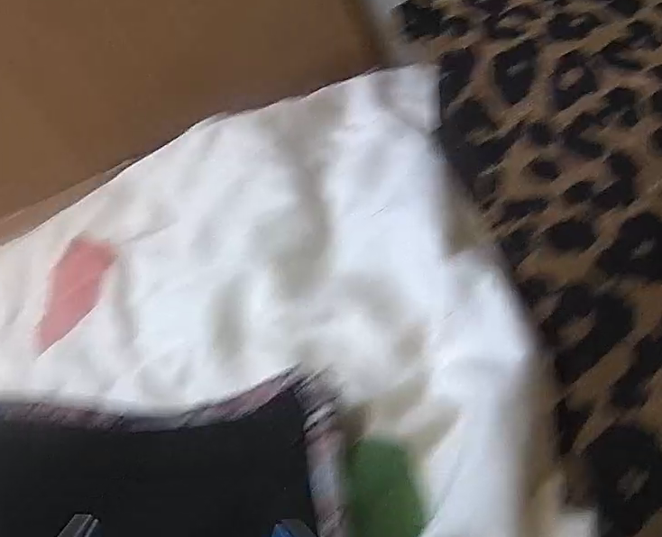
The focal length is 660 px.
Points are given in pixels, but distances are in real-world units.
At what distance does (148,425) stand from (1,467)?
60 mm

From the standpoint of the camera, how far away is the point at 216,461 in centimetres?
22.5

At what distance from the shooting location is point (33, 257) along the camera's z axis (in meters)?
0.401

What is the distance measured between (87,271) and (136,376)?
0.312 ft

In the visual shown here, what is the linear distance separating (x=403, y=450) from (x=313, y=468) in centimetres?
3.2

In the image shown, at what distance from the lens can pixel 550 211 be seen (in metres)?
0.196

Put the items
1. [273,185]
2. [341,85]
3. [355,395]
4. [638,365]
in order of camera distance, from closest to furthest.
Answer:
[638,365], [355,395], [273,185], [341,85]

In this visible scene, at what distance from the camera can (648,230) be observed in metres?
0.179

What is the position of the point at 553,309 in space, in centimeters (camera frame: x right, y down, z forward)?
(6.2, 1.0, 17.9)

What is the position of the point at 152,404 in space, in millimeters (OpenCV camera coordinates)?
(-78, 60, 285)

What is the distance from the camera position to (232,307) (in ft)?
0.975

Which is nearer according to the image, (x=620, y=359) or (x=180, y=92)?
(x=620, y=359)

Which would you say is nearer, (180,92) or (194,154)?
(194,154)

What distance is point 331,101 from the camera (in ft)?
1.291

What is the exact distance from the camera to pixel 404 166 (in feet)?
1.067

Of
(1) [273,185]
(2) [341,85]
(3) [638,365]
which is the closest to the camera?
(3) [638,365]

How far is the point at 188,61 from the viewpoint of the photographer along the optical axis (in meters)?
0.427

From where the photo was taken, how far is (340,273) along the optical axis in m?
0.300

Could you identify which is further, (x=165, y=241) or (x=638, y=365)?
(x=165, y=241)

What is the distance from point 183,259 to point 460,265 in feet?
0.473

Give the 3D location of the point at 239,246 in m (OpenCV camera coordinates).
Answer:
(-0.044, -0.011, 0.322)

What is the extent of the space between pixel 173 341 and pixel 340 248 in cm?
8.8

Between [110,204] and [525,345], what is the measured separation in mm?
271
